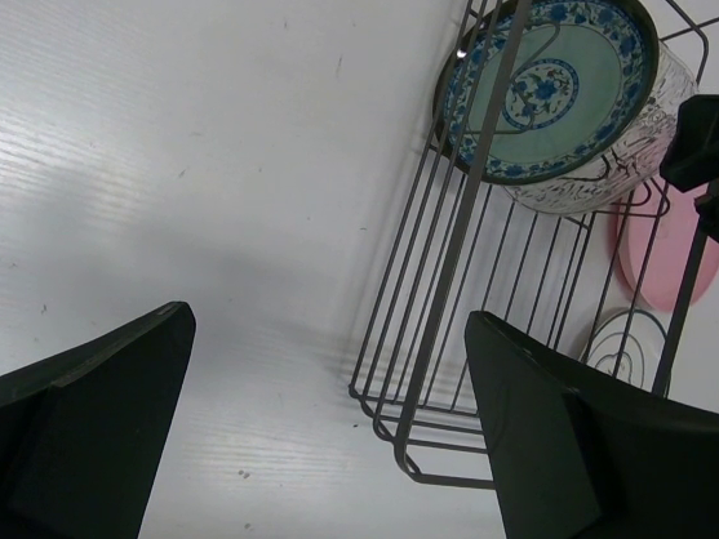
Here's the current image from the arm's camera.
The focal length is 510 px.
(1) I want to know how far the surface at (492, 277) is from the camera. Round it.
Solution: Looks like 45 centimeters.
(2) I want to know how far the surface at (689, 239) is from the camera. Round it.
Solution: Looks like 60 centimeters.
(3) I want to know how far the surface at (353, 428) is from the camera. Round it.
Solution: Looks like 40 centimeters.
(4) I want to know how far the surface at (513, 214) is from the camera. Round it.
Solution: Looks like 46 centimeters.
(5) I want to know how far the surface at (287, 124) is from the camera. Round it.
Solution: Looks like 34 centimeters.
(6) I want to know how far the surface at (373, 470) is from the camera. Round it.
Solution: Looks like 41 centimeters.
